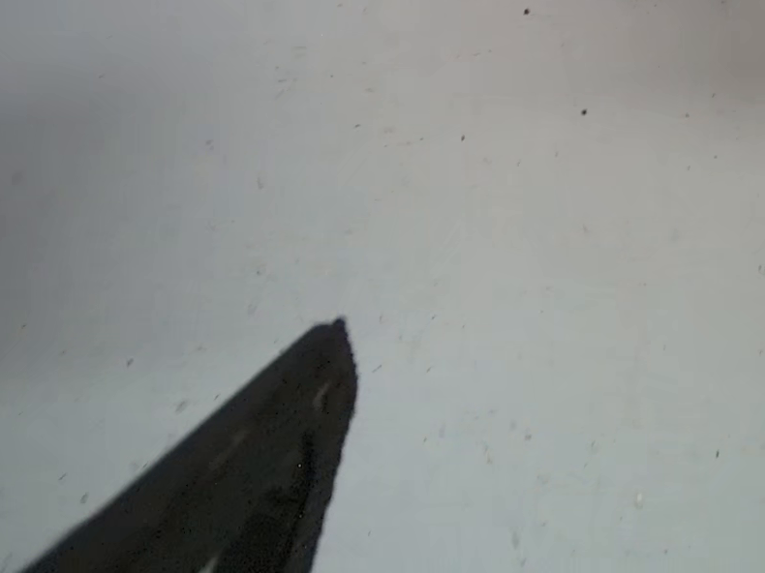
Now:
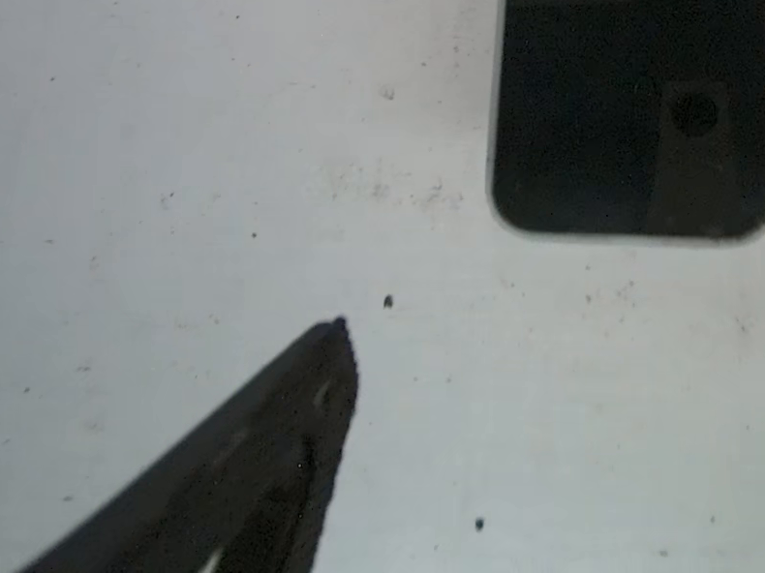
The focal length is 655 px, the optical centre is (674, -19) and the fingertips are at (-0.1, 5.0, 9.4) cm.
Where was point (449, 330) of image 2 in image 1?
[561, 21]
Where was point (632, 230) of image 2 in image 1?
out of view
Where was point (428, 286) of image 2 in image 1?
[548, 2]
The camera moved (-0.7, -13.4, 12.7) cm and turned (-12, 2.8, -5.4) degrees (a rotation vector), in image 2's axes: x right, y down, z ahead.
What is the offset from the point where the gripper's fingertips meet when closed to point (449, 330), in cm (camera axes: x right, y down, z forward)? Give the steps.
Match in image 1: (561, 21)
Lens distortion: small
Without the rotation = (561, 21) rotated by (12, -2.8, 5.4) degrees = (529, -130)
Parallax in y = -130 - 330 = -460 px
Pixels from centre = -130 - (-19) = -111 px
Depth = (focal length * move down - pixels from centre * move ahead) / parallax = (655 * (-13.4) - (-111) * 12.7) / (-460) = (-8777 - (-1409.7)) / (-460) = -7367.3 / (-460) = 16.0 cm
Right of the camera: about -5.5 cm
Down from the camera: about 8.0 cm
From the fingertips = (right, down, depth) - fingertips = (-5.5, 8.0, 16.0) - (-0.1, 5.0, 9.4) = (-5.4, 3.0, 6.6) cm
Between the fingers? no
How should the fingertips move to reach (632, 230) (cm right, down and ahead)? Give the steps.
Match in image 1: out of view, so can't triangulate
Estimated depth: about 16.1 cm
Right of the camera: about -1.0 cm
Down from the camera: about 5.7 cm
From the fingertips = (right, down, depth) - fingertips = (-1.0, 5.7, 16.1) - (-0.1, 5.0, 9.4) = (-0.9, 0.7, 6.7) cm
Between the fingers? no
